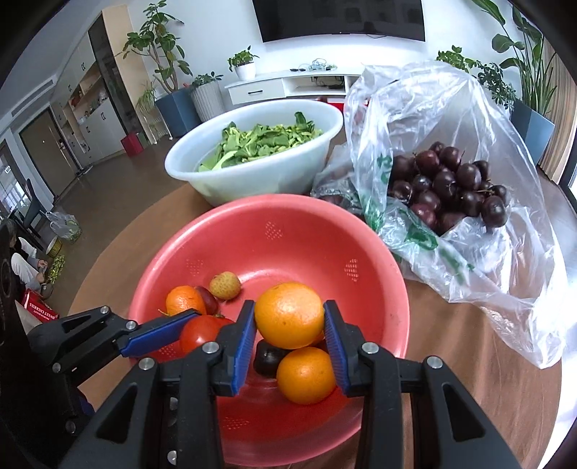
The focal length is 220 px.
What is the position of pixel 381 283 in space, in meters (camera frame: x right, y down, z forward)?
(0.056, 0.020, 0.126)

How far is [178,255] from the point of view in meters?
0.179

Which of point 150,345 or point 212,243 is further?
point 212,243

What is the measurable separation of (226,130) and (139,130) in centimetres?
289.0

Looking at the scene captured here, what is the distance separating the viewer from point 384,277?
0.125 metres

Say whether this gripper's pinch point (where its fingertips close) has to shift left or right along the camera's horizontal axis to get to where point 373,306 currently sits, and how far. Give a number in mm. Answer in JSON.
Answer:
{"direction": "right", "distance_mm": 52}

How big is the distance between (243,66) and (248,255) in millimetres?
1969

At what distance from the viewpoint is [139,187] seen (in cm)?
150.8

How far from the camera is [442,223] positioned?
0.163 meters

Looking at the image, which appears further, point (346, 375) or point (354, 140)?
point (354, 140)

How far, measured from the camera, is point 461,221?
0.151 metres

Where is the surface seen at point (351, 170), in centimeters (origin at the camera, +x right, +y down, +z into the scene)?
(5.8, -7.5, 19.3)

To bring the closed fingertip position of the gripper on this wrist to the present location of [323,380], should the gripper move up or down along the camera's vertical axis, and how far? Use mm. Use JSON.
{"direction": "down", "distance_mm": 35}

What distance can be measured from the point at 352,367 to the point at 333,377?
0.184 feet

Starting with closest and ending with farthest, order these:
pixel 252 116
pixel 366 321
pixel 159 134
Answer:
pixel 366 321 → pixel 252 116 → pixel 159 134

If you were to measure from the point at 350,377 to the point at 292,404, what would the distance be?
8.2 cm

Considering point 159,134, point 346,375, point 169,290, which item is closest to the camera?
point 346,375

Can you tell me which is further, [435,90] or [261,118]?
[261,118]

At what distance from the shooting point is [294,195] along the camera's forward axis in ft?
0.590

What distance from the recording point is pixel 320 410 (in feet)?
0.318

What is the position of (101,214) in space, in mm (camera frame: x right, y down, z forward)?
(-1705, -318, 1433)

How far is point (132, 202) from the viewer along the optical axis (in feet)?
4.547

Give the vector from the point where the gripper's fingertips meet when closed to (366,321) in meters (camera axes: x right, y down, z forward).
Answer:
(0.049, 0.010, 0.003)

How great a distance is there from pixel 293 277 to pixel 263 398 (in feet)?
0.354

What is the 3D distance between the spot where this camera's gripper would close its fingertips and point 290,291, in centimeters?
2.8

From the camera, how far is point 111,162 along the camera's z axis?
94.40 inches

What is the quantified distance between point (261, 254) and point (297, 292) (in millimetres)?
104
